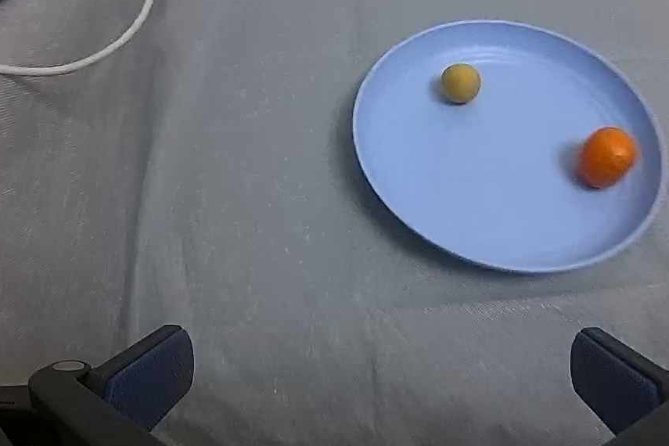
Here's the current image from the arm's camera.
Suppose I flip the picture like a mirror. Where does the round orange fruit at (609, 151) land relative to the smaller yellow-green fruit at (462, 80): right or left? left
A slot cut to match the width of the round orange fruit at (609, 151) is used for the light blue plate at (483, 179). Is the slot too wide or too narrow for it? too narrow
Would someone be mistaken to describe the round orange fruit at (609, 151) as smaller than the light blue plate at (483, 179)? no
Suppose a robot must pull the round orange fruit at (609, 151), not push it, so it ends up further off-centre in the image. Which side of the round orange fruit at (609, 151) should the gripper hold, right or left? right
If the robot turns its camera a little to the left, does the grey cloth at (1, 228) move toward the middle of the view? yes
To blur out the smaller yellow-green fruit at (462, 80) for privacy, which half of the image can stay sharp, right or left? left
